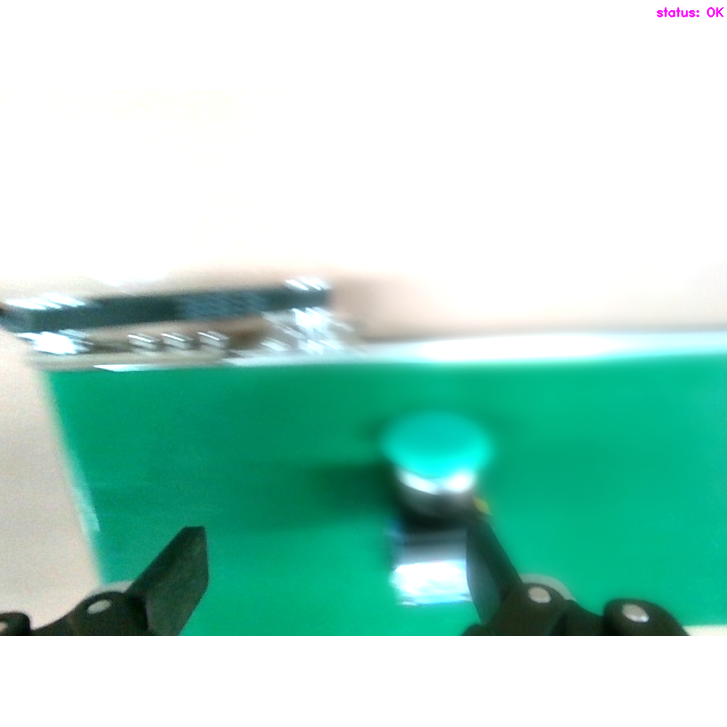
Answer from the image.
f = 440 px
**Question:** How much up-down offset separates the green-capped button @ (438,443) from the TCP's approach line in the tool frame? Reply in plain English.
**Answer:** That's 3.0 cm up, gripper frame.

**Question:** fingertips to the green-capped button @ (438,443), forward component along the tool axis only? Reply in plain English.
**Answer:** Roughly 2.0 cm ahead of the tips.

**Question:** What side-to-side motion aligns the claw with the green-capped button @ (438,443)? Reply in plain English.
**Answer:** For the green-capped button @ (438,443): 3.9 cm right.

